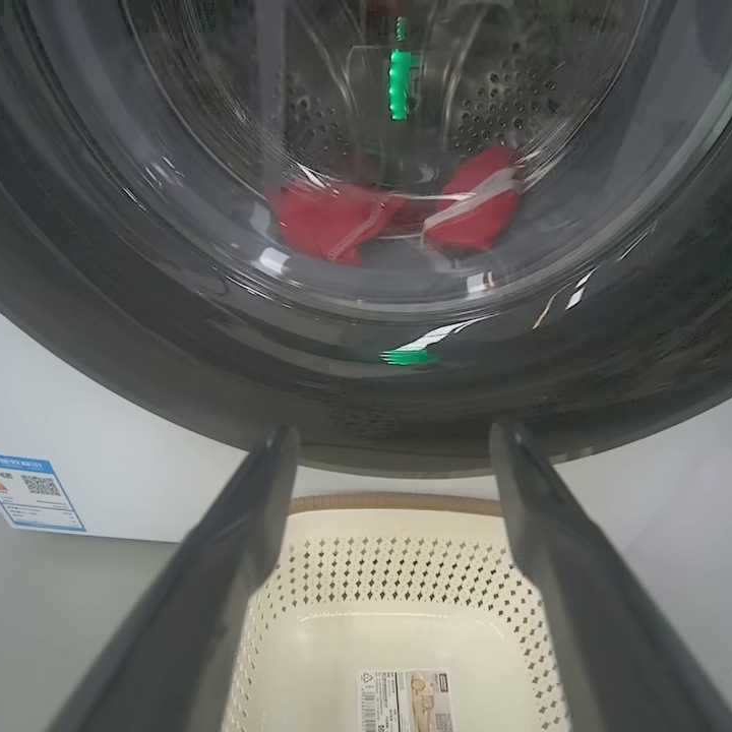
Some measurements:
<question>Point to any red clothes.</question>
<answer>334,218</answer>
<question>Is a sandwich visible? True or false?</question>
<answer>False.</answer>
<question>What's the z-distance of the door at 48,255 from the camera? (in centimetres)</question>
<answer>Approximately 23.7 centimeters.</answer>
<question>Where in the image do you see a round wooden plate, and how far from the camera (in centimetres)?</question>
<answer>Not in frame.</answer>
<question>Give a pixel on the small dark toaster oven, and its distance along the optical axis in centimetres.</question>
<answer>Not in the image.</answer>
